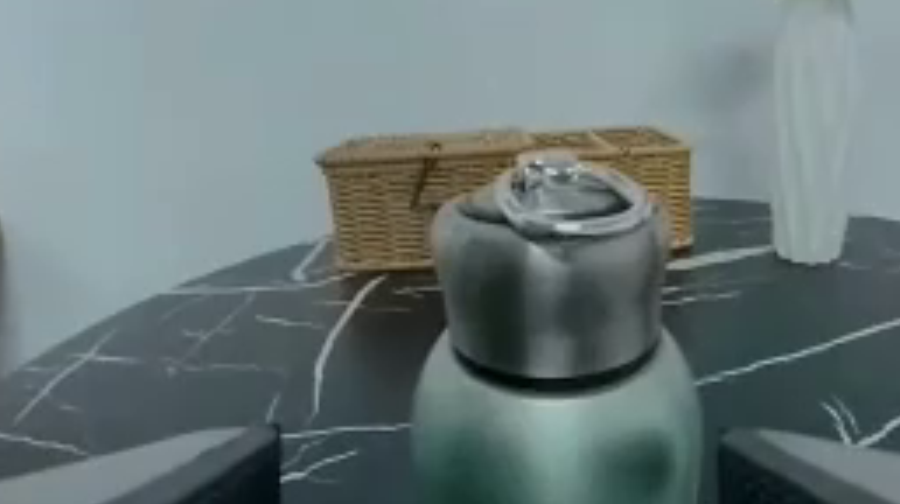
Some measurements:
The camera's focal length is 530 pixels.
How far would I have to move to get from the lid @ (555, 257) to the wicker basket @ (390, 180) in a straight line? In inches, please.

13.3

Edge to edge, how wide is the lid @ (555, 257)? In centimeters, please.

4.7

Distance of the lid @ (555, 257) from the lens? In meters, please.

0.100

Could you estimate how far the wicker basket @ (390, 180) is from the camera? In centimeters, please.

42.5

